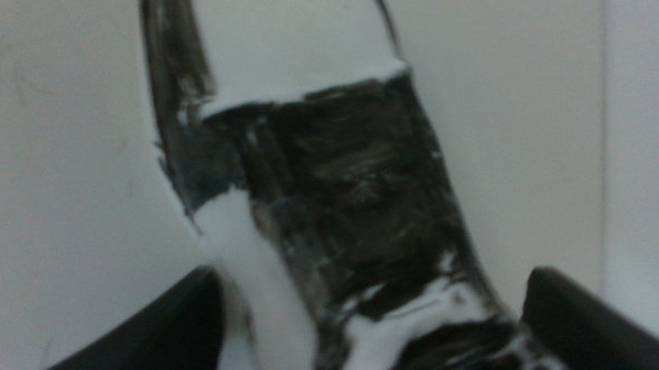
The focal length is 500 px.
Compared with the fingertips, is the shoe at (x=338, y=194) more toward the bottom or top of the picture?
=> top
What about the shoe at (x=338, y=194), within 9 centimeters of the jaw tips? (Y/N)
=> Y
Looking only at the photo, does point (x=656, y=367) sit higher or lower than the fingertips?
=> lower
